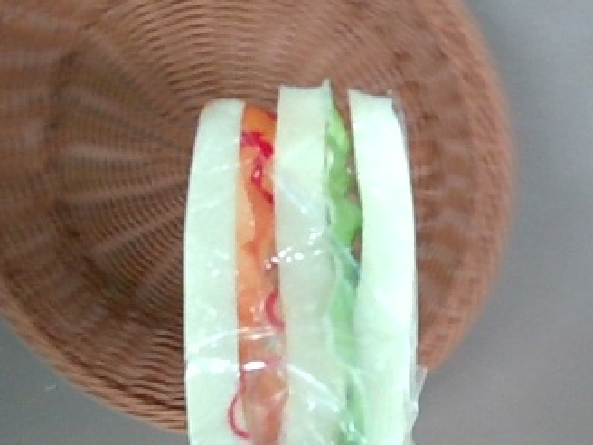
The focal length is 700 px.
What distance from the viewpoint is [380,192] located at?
0.167 m

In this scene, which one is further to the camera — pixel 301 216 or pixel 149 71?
pixel 149 71

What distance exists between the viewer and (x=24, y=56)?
39.2cm

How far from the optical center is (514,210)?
394 millimetres

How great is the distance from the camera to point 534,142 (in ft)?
1.254

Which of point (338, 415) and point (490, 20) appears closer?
point (338, 415)

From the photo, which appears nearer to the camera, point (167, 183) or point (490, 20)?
point (490, 20)

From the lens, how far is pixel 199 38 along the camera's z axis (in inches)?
15.38

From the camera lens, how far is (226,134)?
173 millimetres

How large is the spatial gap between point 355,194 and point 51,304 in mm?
296

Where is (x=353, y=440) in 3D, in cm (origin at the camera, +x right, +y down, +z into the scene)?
(1.1, 4.3, 13.6)

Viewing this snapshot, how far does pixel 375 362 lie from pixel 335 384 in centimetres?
1.1

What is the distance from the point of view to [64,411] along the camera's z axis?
486mm

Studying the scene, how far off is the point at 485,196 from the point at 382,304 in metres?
0.201

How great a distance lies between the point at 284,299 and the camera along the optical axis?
0.489 feet

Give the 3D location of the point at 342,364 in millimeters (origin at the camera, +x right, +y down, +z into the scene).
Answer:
(10, 29, 143)

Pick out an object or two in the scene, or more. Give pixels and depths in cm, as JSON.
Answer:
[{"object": "empty basket", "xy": [98, 131], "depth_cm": 41.4}, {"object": "sandwich", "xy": [301, 350], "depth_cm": 14.4}]

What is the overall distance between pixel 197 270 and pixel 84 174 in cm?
28.8
